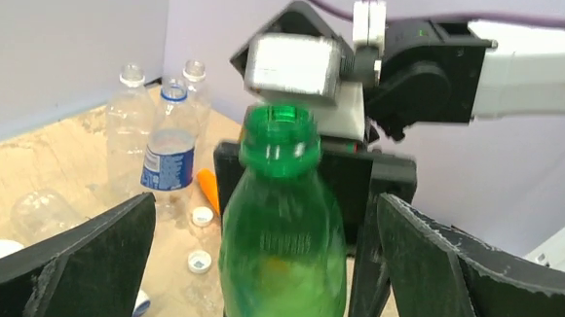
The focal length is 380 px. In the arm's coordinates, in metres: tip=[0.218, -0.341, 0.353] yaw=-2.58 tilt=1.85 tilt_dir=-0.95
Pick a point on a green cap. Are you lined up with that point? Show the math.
Green cap: pixel (281, 146)
Going straight down, the gripper lands at: (264, 202)
Gap right in the image ≈ 0.000 m
Gap up in the image ≈ -0.002 m
Image right, in the arm's axes = (cos(yaw), sin(yaw)) = (cos(-2.58), sin(-2.58)) = (-0.846, -0.533)
Image up, in the arm's axes = (-sin(yaw), cos(yaw)) = (0.533, -0.846)
Move = gap right * image right + gap up * image up = 0.000 * (-0.846, -0.533) + (-0.002) * (0.533, -0.846) = (-0.001, 0.002) m
Goal = tip + move = (0.218, -0.341) + (-0.001, 0.002) = (0.217, -0.339) m
Distance to move = sqrt((-0.001)^2 + 0.002^2) = 0.002 m
Lined up (within 0.02 m)? 0.002 < 0.02, so yes
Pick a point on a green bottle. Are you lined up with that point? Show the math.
Green bottle: pixel (282, 259)
Going straight down, the gripper lands at: (264, 202)
Gap right in the image ≈ 0.009 m
Gap up in the image ≈ -0.015 m
Image right, in the arm's axes = (cos(yaw), sin(yaw)) = (cos(-2.58), sin(-2.58)) = (-0.846, -0.533)
Image up, in the arm's axes = (-sin(yaw), cos(yaw)) = (0.533, -0.846)
Move = gap right * image right + gap up * image up = 0.009 * (-0.846, -0.533) + (-0.015) * (0.533, -0.846) = (-0.016, 0.008) m
Goal = tip + move = (0.218, -0.341) + (-0.016, 0.008) = (0.202, -0.333) m
Distance to move = sqrt((-0.016)^2 + 0.008^2) = 0.018 m
Lined up (within 0.02 m)? 0.018 < 0.02, so yes
